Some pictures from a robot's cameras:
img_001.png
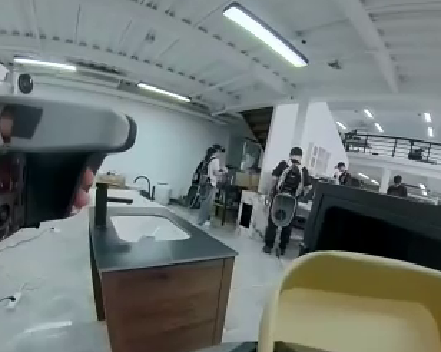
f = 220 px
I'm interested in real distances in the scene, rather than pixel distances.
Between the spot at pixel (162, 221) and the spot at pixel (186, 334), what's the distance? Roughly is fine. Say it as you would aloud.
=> two feet
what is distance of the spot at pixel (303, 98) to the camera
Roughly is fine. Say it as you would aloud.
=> twelve feet
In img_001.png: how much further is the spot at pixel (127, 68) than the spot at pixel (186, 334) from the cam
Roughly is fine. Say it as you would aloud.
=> eleven feet
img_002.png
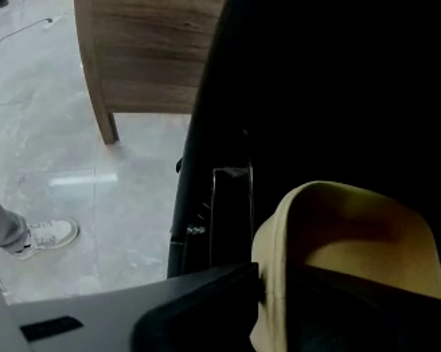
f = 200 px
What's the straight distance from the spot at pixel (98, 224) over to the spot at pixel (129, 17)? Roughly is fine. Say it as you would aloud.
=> two feet
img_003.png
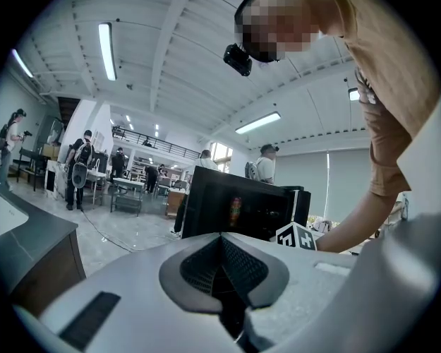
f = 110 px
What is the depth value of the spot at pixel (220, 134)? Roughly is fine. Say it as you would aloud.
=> twelve feet
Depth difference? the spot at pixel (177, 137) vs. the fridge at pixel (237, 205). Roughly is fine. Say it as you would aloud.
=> twelve feet
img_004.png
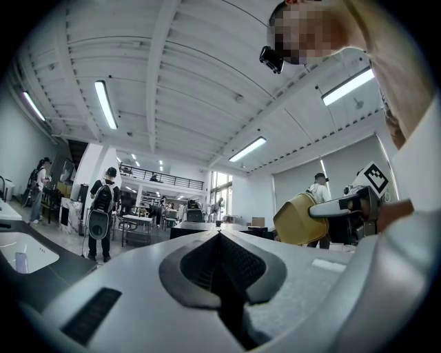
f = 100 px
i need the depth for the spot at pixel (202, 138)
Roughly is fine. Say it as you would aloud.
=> eight feet
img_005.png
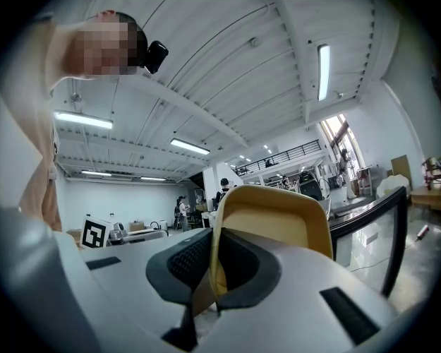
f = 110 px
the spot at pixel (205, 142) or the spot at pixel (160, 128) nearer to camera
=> the spot at pixel (160, 128)
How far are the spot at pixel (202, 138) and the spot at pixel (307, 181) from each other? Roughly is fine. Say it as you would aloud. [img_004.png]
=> eleven feet
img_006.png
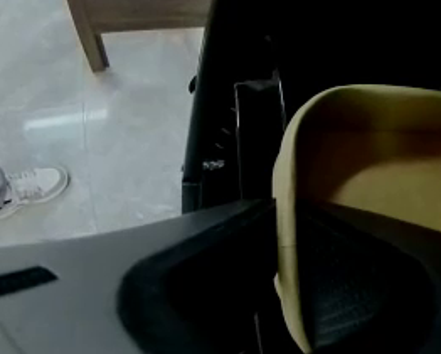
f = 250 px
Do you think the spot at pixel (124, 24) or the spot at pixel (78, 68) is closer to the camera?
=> the spot at pixel (124, 24)
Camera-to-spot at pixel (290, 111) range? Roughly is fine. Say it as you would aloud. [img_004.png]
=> five feet
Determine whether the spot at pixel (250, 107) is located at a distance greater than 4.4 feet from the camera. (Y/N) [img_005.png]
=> Y
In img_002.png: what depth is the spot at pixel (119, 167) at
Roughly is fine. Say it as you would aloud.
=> three feet
